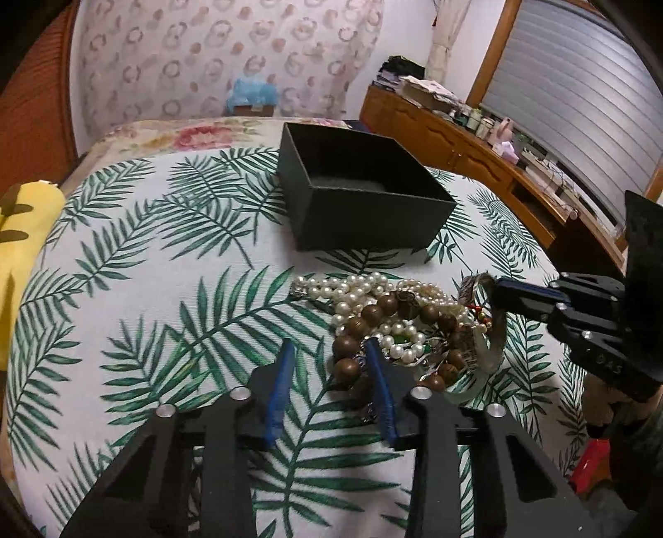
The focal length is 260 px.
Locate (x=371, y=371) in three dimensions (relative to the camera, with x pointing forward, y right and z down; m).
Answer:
(0.097, 0.016, 0.036)

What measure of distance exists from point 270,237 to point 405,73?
2.165 metres

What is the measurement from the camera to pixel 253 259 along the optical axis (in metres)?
0.173

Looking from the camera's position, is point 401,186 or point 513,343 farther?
point 401,186

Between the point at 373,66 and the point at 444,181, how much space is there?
2.084 metres

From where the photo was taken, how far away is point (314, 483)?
3.79 inches

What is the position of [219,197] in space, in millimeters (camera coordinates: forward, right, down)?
(206, -101, -77)

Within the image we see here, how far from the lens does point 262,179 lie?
0.236 metres

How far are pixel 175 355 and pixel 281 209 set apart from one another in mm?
147

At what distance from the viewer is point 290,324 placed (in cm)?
15.0

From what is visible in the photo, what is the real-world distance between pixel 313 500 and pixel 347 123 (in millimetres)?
1573

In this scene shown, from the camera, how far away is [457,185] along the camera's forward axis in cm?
36.8

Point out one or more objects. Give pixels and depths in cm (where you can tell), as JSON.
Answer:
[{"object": "open black box", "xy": [365, 198], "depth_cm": 16.0}, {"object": "brown wooden bead bracelet", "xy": [356, 335]}, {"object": "wooden sideboard", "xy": [476, 145], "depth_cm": 111.4}, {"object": "silver bangle", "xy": [492, 347]}, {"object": "yellow plush toy", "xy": [20, 231]}, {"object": "patterned curtain", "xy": [228, 62]}]

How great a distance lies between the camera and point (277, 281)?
6.55 inches

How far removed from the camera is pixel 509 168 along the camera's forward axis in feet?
3.210

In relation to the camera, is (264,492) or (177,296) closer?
(264,492)

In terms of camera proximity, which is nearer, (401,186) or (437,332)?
(437,332)

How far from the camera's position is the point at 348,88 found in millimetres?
1692
